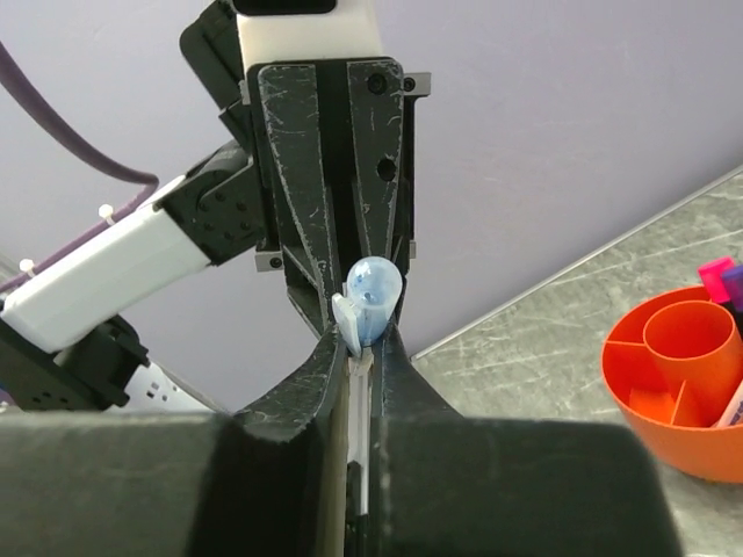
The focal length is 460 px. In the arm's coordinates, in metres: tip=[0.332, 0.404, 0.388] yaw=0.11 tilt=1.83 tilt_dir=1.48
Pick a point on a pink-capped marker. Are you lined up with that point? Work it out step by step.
Pink-capped marker: pixel (711, 272)
Where the gripper would land if lowered vertically: below the picture
Gap right in the picture ~ 0.167 m
Gap up in the picture ~ 0.211 m
Picture right, in the arm's axes = (cos(yaw), sin(yaw)) = (cos(0.11), sin(0.11)) = (0.994, 0.110)
Picture up, in the arm's axes = (-sin(yaw), cos(yaw)) = (-0.110, 0.994)
Move = gap right * picture right + gap up * picture up = 0.167 * (0.994, 0.110) + 0.211 * (-0.110, 0.994) = (0.143, 0.228) m
New position = tip + move = (0.332, 0.404) + (0.143, 0.228) = (0.475, 0.632) m
Length of the move = sqrt(0.143**2 + 0.228**2) = 0.269 m
Lined up (within 0.02 m)? 0.269 >= 0.02, so no
